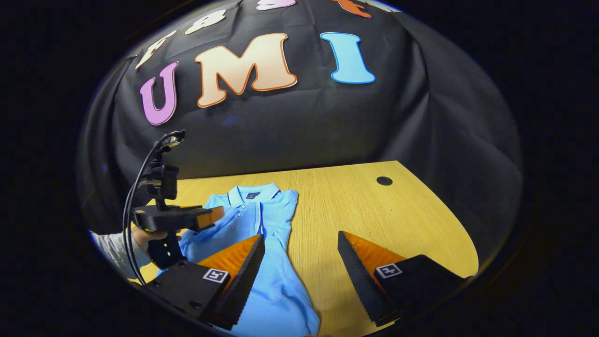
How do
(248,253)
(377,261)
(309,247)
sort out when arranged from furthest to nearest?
(309,247) → (248,253) → (377,261)

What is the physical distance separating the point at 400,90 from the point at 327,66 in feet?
1.073

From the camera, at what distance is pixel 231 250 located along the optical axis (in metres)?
0.101

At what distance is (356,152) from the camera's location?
1.842 feet

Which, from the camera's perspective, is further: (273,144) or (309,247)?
(273,144)

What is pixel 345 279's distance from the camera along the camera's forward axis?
0.184m

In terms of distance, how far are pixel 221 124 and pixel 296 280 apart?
0.556 meters

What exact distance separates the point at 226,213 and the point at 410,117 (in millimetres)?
822

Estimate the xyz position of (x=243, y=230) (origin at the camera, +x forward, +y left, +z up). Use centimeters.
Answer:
(31.5, 13.3, -15.5)

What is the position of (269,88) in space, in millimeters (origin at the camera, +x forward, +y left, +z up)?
(412, 100, 312)

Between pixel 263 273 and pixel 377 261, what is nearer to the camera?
pixel 377 261

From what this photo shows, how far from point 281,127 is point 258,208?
1.018 feet

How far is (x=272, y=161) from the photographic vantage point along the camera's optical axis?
55.7cm

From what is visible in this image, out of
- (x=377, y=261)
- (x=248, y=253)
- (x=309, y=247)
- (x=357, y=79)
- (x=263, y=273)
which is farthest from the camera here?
(x=357, y=79)

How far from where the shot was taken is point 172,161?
0.491 meters

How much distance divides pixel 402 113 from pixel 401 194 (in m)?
0.400

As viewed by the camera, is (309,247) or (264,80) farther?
(264,80)

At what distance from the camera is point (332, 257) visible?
0.770 feet

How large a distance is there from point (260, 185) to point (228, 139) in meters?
0.228

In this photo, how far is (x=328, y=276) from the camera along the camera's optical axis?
0.196 meters

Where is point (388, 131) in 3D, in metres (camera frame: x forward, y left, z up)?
(0.521, -0.368, 0.193)

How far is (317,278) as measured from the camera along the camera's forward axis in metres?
0.196

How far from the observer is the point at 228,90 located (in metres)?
0.393
